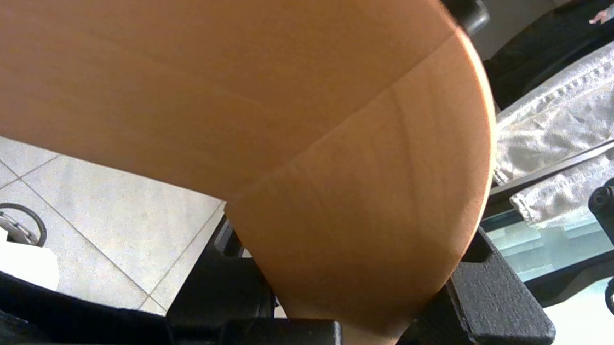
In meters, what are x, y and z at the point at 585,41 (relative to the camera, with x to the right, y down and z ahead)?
(0.658, -0.308, 0.832)

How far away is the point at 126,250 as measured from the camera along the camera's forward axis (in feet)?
4.493

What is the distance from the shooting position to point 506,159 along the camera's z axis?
823 millimetres

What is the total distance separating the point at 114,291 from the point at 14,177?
0.508 meters

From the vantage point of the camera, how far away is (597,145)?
2.438ft

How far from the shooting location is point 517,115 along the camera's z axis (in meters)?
0.770

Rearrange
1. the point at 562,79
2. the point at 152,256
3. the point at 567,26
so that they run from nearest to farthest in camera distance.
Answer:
the point at 562,79 < the point at 567,26 < the point at 152,256

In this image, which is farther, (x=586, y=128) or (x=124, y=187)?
(x=124, y=187)

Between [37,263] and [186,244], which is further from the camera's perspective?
[186,244]

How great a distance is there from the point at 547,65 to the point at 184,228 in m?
1.467

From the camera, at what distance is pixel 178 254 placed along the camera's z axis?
4.997 feet

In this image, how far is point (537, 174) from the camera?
0.815 metres

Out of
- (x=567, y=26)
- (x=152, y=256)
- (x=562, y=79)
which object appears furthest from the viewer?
(x=152, y=256)

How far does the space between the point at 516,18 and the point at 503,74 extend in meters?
0.782

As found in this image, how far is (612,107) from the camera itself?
28.11 inches

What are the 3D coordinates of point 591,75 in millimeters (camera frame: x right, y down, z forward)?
(558, -189, 692)

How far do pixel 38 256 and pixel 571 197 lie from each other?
1241 millimetres

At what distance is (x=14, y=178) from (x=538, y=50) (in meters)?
1.675

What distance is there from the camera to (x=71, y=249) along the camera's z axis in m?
1.234

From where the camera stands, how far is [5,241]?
83.4cm

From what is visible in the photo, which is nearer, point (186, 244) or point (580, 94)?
point (580, 94)

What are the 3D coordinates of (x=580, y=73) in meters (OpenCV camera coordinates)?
(0.539, -0.195, 0.695)

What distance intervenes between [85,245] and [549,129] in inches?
56.71
